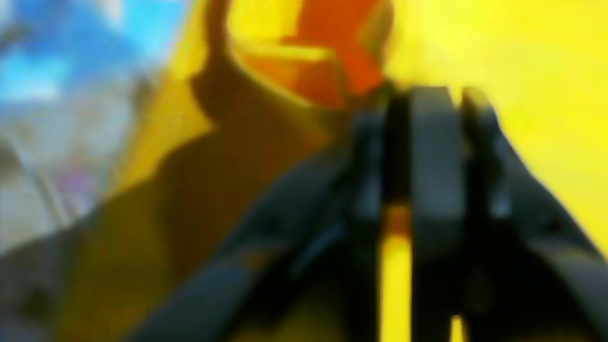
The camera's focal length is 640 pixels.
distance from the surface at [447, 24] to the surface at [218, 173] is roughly 7.0 cm
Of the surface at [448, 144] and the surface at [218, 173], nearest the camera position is the surface at [448, 144].
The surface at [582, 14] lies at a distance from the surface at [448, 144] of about 10.3 cm.
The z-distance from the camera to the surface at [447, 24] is 16.6 cm.
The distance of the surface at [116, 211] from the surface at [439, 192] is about 8.5 cm.
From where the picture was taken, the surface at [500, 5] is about 16.9 cm away.
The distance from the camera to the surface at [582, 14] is 17.6 cm.
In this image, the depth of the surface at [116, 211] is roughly 15.2 cm.
